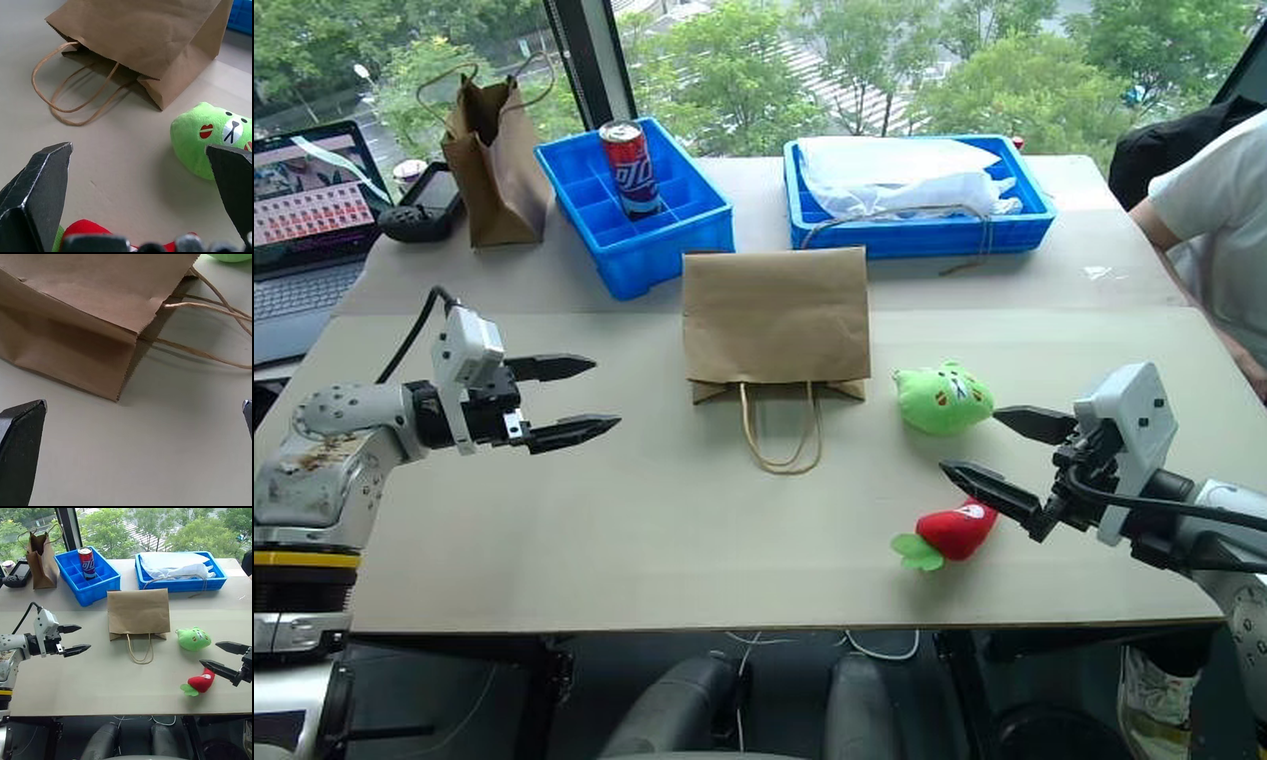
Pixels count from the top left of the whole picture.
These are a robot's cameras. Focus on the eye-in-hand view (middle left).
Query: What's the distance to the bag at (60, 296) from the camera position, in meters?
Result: 0.182
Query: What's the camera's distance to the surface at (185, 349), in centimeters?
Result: 25.4
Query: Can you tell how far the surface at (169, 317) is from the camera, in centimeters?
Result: 28.5
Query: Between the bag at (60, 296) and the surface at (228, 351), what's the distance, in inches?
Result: 5.8
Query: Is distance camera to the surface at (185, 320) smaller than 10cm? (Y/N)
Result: N
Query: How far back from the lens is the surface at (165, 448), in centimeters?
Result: 19.2
